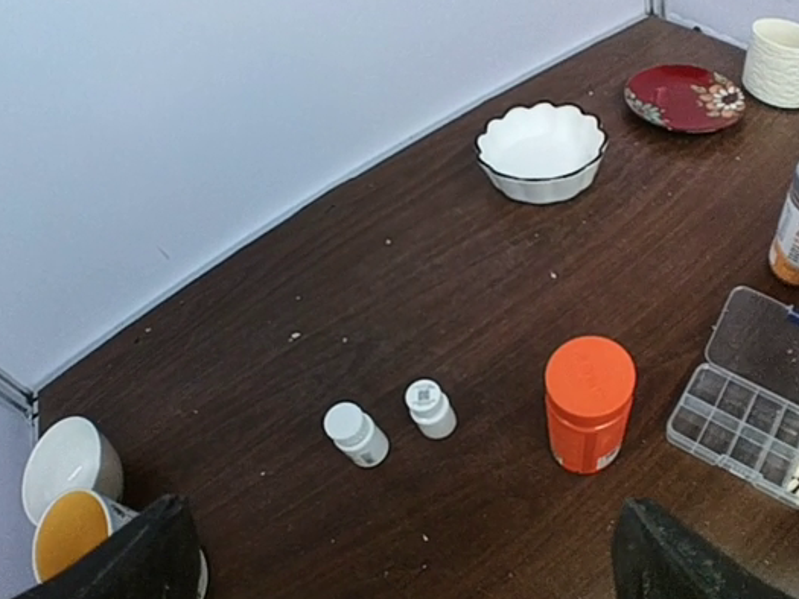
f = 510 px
Question: left or right: which way does the patterned mug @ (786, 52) go to reach the white-labelled bottle @ (355, 435)?
a) right
b) left
Answer: b

Question: Horizontally in the photo, is the path from the orange bottle @ (589, 376) to the white-labelled bottle @ (355, 435) to the right or to the left?
a) right
b) left
Answer: b

Question: With the gripper camera view in mind, would the white-labelled bottle @ (355, 435) be wider than 1.8 cm?
a) Yes
b) No
Answer: a

Question: In the image, is the patterned mug up or down from the orange bottle @ (589, 376)?
a) down
b) up
Answer: b

